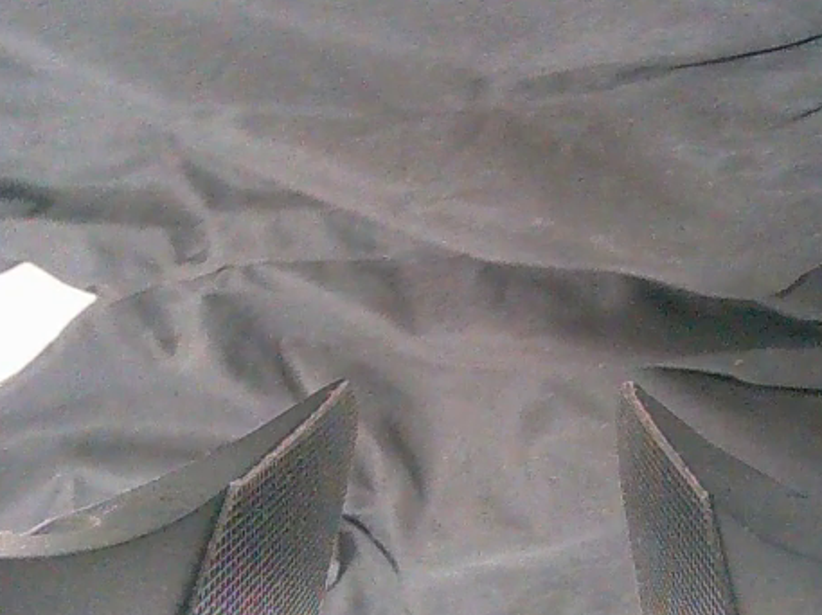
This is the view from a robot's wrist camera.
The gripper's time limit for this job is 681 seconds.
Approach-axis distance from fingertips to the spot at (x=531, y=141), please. The axial distance from the jaws to the spot at (x=531, y=141) is 116 millimetres.
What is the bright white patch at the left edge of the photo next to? The white patch is next to the grey fabric.
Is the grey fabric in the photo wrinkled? Yes, it is wrinkled.
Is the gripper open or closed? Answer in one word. Open
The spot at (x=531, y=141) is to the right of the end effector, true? yes
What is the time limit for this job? 681 seconds
